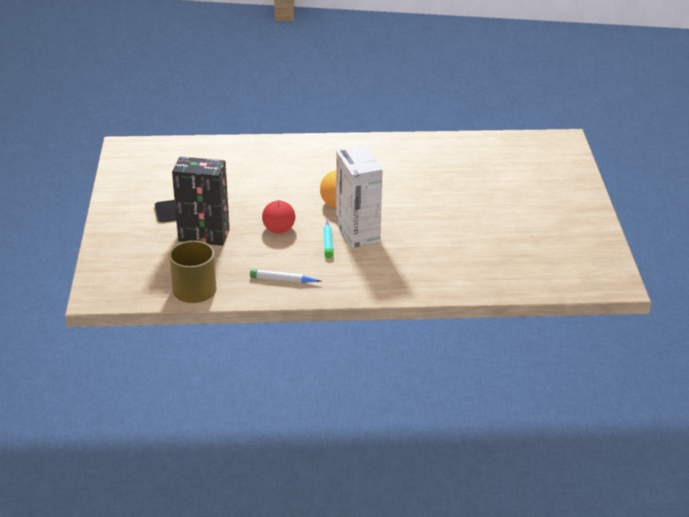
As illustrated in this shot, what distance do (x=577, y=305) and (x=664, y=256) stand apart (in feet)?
4.962

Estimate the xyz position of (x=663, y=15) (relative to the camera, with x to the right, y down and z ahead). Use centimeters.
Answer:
(128.1, -97.5, 489.4)

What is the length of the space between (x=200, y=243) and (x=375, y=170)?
1.164 feet

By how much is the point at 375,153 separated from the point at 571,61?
2227 mm

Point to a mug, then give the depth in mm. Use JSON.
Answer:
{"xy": [193, 271], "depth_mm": 2200}

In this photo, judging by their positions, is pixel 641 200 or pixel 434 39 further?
pixel 434 39

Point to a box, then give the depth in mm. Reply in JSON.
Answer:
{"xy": [359, 196], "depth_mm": 2316}

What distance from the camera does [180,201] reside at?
2337 millimetres

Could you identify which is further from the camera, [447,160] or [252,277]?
[447,160]

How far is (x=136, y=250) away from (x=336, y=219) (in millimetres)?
401

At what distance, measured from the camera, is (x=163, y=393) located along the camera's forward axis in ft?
10.386

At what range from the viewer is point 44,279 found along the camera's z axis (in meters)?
3.550

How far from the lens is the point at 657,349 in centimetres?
332.1

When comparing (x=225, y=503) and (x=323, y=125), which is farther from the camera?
(x=323, y=125)

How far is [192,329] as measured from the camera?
3.372 meters

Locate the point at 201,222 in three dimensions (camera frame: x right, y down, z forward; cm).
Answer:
(-27.7, -7.0, 235.9)

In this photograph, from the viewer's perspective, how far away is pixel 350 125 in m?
4.276

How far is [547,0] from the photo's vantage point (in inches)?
193.37

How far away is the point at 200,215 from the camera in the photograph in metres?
2.349
